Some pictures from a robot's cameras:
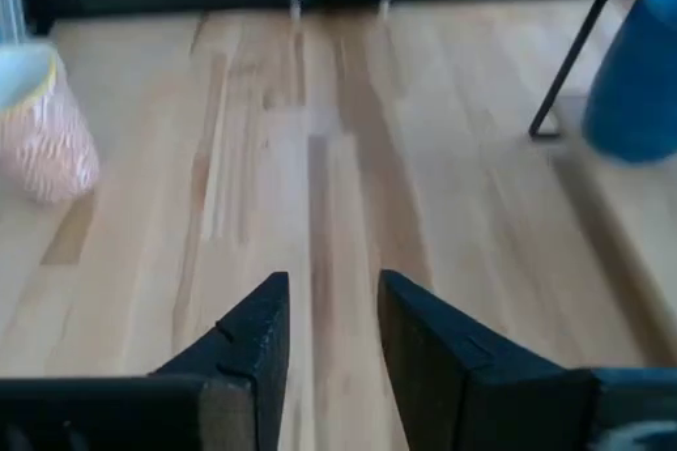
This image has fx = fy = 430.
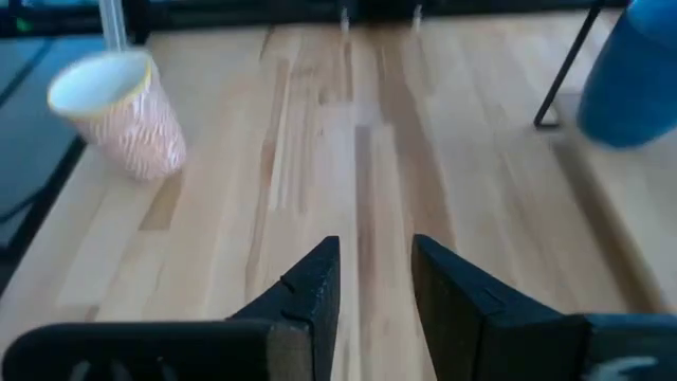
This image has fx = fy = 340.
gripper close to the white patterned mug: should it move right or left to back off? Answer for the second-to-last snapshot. right
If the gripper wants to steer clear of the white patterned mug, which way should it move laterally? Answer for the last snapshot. right
